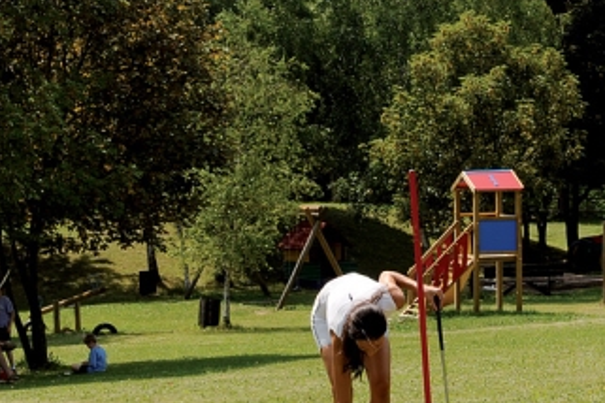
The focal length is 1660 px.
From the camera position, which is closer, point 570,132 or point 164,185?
point 164,185

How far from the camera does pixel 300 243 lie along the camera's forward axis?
220 feet

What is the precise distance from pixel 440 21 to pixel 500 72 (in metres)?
11.7

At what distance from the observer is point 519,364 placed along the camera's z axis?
1188 inches

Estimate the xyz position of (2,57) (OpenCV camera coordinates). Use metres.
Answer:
(-6.76, -3.25, 37.33)

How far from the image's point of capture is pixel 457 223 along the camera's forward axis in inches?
2000

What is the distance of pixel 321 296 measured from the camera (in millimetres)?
16380

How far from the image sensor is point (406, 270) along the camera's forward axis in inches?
2846

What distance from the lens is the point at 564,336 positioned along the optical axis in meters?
37.9

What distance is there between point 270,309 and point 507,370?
30.8 metres

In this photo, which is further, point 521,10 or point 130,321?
point 521,10

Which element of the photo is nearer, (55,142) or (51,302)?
(55,142)

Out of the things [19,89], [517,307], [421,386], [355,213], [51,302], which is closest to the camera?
[421,386]

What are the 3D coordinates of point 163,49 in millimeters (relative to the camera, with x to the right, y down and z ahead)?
(-3404, -3701, 40368)

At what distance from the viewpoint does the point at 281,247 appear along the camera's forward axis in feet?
216

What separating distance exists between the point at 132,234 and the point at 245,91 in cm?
1593

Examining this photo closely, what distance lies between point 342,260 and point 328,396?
44143mm

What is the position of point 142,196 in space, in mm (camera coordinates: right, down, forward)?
(-3756, -113, 38955)

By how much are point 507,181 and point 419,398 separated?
2665 cm

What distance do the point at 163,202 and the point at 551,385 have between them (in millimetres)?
16330

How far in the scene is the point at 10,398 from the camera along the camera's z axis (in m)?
30.3

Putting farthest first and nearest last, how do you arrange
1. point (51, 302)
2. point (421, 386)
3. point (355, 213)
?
point (355, 213), point (51, 302), point (421, 386)

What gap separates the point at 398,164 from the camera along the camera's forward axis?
2447 inches
